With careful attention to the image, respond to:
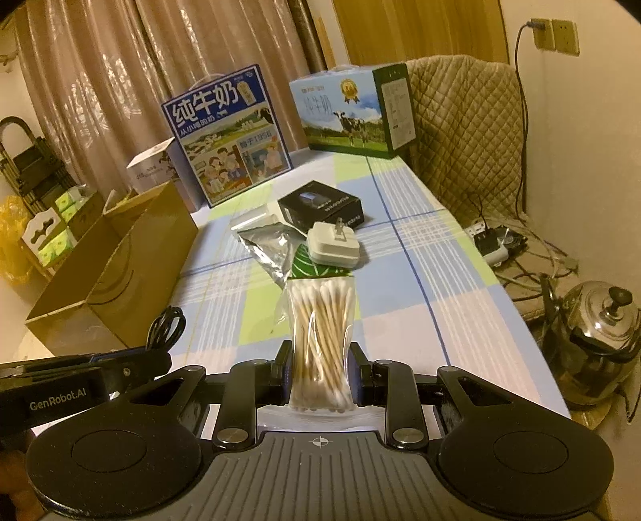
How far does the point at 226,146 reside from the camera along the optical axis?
601 mm

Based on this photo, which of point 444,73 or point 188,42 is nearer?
point 444,73

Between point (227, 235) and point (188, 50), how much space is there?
1394 millimetres

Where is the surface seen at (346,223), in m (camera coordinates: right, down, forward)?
(0.039, -0.079, 0.438)

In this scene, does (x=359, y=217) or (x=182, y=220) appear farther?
(x=182, y=220)

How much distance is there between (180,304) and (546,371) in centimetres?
49.0

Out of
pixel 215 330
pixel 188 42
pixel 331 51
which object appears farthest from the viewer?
pixel 188 42

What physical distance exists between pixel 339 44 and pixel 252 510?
3.165 feet

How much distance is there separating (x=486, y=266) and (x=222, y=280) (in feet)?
1.234

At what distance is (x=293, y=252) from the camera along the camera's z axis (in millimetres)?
380

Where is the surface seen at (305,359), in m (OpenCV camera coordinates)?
(-0.006, 0.037, 0.132)

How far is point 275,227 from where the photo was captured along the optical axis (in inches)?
18.55

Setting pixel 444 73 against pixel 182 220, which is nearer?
pixel 182 220

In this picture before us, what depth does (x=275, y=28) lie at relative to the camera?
43.64 inches

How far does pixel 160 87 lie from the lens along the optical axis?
1.219m

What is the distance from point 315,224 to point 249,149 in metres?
0.353

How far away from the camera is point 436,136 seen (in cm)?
70.6

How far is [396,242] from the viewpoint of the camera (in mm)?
406

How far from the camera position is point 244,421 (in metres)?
0.062

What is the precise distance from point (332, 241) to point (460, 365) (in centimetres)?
21.0

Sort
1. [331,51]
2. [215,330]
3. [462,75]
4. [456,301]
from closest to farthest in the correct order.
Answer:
1. [456,301]
2. [215,330]
3. [462,75]
4. [331,51]

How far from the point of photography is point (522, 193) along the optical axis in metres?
0.800

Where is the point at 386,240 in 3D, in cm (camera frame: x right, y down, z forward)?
(9.3, -5.1, 41.4)
